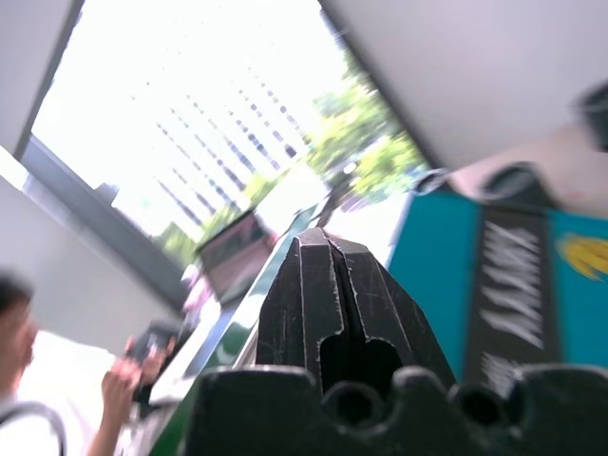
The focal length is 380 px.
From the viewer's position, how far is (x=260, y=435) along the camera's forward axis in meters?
0.041

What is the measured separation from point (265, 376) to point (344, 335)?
0.058 ft

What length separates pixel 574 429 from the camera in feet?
0.141

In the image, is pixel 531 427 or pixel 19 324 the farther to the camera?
pixel 19 324

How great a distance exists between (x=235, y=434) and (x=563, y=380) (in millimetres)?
41

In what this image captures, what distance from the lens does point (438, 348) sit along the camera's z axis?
2.45 inches

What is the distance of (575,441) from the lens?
0.043 metres

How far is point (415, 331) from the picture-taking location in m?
0.063

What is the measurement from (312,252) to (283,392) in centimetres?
3.5

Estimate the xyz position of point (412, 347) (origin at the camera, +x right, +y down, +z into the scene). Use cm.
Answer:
(1.8, 1.9, 6.0)

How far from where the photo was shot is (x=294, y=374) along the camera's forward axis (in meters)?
0.047

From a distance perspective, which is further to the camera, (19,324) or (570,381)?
(19,324)

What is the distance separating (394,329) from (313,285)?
0.016 metres

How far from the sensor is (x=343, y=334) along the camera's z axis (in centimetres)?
6.0

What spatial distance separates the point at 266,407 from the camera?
4.3 cm

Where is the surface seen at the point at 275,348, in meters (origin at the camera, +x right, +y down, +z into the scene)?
(-0.004, 0.019, 0.061)

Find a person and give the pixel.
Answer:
(20, 381)
